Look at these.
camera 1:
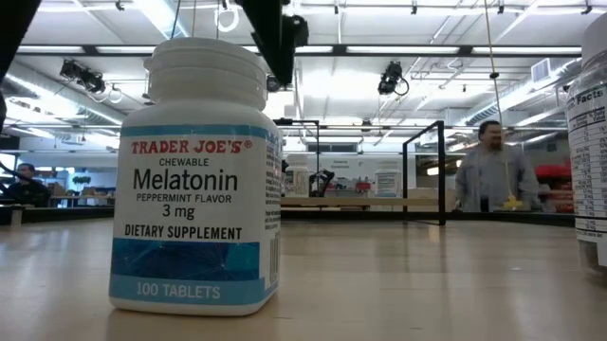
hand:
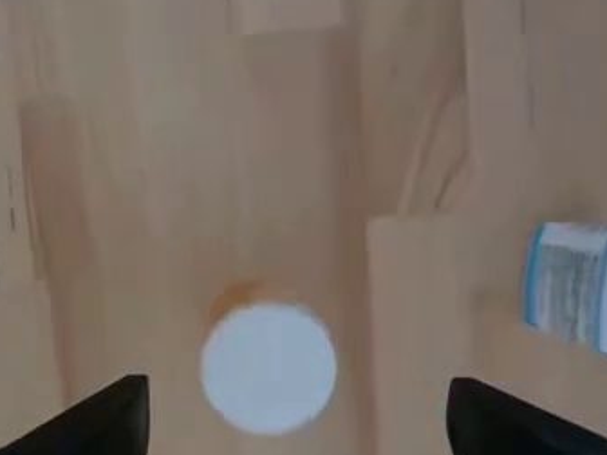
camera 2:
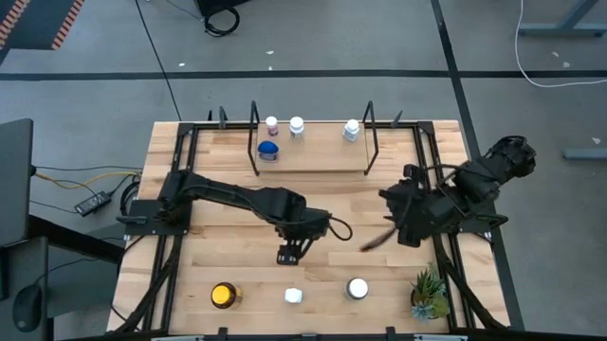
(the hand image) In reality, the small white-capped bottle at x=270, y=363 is 47 millimeters wide.
